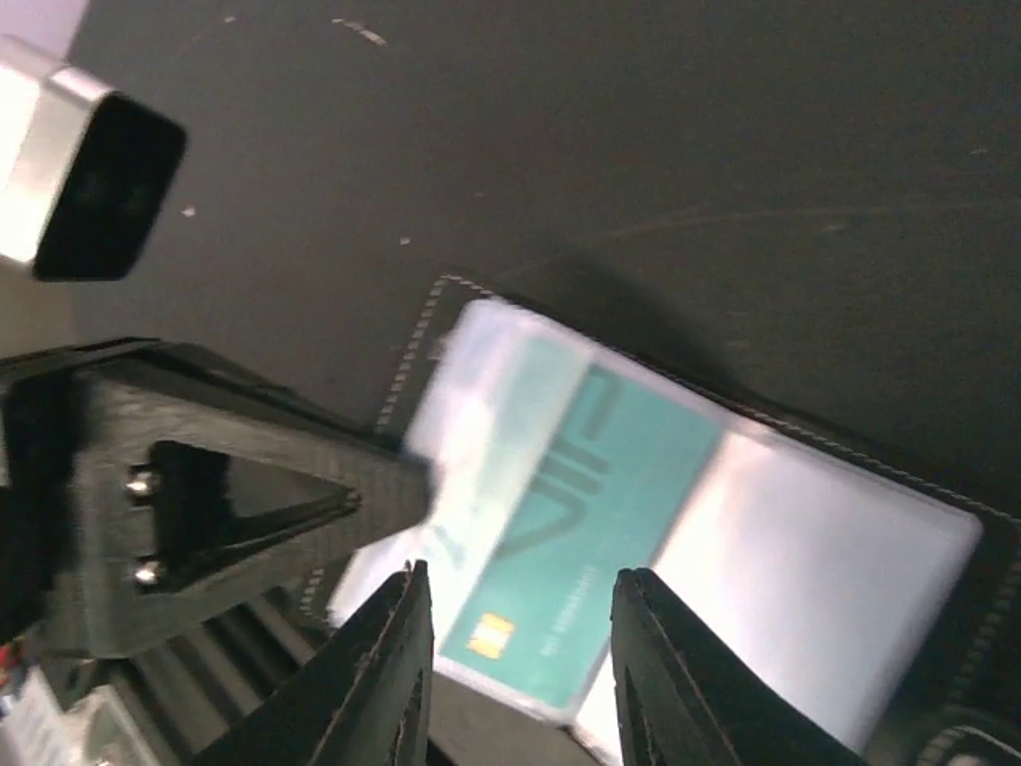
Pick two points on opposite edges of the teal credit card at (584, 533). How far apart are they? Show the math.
Actual size ≈ 8.4 cm
Opposite edges: (503, 686), (658, 395)
Apparent size = sqrt((658 - 503)^2 + (686 - 395)^2) = 330 px
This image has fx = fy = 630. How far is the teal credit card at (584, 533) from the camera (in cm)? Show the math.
Distance = focal length * actual size / apparent size = 630 * 8.4 / 330 = 16.0 cm
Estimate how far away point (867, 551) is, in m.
0.14
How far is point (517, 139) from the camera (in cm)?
22.1
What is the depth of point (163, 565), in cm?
14.3
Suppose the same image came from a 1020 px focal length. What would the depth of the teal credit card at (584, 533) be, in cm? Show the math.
Distance = focal length * actual size / apparent size = 1020 * 8.4 / 330 = 26.0 cm
